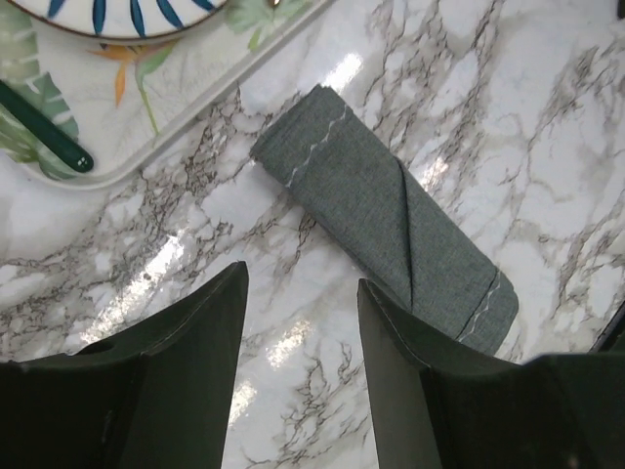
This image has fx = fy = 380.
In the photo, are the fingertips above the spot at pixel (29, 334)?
Yes.
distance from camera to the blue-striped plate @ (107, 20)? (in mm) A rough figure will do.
Roughly 254 mm.
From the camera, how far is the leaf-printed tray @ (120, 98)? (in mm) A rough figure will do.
Roughly 269 mm.
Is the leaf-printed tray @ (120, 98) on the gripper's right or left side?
Left.
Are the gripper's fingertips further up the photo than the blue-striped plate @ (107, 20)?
No.
